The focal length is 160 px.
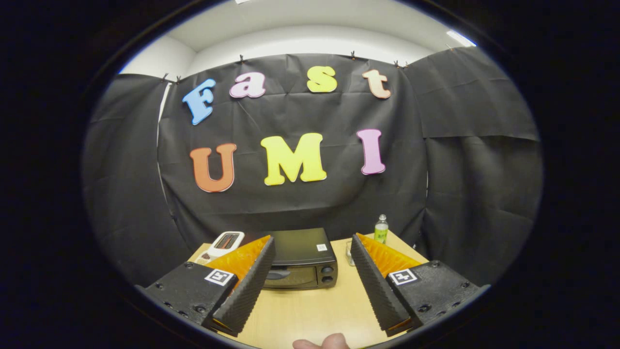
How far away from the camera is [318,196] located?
882mm

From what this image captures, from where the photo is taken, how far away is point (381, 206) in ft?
3.091

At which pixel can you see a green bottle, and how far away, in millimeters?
(382, 230), 606 millimeters

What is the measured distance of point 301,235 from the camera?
1.832 feet

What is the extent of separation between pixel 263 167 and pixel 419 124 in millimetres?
1149

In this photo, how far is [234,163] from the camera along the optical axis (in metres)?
0.792

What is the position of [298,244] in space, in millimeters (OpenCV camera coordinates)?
(-57, 269, 496)

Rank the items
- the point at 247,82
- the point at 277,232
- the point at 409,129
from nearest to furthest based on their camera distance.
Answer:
the point at 277,232, the point at 247,82, the point at 409,129

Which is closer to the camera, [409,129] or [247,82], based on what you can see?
[247,82]

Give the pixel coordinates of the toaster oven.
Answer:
(302, 259)

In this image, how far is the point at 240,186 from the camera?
80.3 centimetres

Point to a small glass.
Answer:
(348,252)

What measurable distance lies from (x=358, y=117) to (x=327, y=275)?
3.152 feet

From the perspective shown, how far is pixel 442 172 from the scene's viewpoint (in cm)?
79.9

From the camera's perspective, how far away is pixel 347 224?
0.918m

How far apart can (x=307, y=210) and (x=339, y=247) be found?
303mm

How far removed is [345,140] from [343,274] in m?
0.805

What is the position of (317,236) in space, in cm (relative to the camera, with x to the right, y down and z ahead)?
(1.3, 25.8, 54.6)

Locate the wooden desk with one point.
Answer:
(310,309)

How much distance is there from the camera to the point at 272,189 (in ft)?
2.766

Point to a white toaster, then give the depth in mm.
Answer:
[226,244], 505 mm

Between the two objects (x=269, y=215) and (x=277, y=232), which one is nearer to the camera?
(x=277, y=232)
